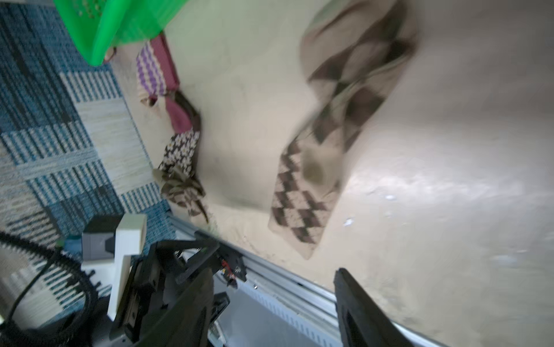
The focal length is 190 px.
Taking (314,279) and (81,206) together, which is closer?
(314,279)

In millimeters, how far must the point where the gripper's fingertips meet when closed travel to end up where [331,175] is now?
126

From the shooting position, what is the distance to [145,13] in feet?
0.722

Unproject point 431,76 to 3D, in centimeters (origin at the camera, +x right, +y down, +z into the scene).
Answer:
(10.1, -5.6, 12.4)

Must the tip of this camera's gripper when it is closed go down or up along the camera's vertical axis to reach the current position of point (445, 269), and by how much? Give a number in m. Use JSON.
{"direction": "down", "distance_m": 0.024}

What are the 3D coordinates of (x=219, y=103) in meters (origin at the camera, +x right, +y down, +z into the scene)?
(-0.076, -0.090, 0.274)

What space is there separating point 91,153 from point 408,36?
729 millimetres

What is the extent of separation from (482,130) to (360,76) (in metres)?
0.082

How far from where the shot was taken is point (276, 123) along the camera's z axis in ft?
0.721

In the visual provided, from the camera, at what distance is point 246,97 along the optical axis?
235mm

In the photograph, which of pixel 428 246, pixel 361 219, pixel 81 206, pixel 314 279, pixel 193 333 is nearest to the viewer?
pixel 193 333

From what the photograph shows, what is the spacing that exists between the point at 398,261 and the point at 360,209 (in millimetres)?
56

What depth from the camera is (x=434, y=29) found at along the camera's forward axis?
116mm

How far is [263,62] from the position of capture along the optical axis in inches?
7.96

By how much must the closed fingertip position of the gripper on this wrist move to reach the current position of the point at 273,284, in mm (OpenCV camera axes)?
(-1, 146, 269)

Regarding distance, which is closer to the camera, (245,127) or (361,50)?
(361,50)

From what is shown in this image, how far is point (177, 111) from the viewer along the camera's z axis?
32.3cm

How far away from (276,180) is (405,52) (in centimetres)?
17.2

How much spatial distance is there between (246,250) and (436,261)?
0.995 feet

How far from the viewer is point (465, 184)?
13.2cm

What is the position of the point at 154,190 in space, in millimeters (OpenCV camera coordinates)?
(-407, 60, 664)

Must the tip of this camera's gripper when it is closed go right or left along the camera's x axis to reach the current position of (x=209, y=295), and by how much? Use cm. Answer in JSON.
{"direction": "left", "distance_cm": 3.1}

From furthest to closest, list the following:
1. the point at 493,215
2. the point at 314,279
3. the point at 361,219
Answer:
the point at 314,279 > the point at 361,219 > the point at 493,215

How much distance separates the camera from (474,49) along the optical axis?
0.357 ft

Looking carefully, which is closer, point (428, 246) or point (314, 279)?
point (428, 246)

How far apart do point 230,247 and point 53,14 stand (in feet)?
2.265

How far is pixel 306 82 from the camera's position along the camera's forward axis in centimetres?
17.9
